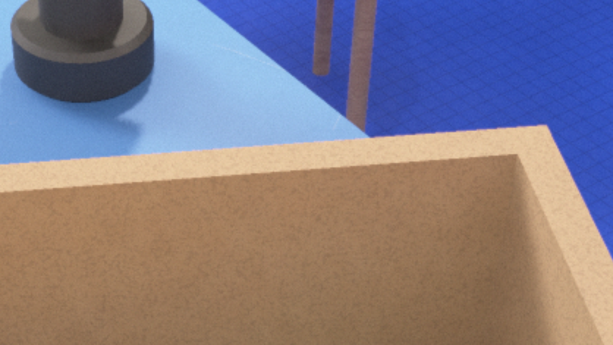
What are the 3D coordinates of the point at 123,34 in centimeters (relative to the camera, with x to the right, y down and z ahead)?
(-10.8, -8.1, 85.8)

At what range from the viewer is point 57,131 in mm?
840

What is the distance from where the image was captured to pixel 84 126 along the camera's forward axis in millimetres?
844

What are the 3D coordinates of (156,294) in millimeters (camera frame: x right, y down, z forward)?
(-51, 42, 493)

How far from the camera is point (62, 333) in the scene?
497 mm

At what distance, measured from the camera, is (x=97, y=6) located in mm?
841

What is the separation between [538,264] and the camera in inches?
18.38

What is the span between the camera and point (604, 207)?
218.3 cm

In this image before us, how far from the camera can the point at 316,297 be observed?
507 mm

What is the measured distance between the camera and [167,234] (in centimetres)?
47.7

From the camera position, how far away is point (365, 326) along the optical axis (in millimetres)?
520
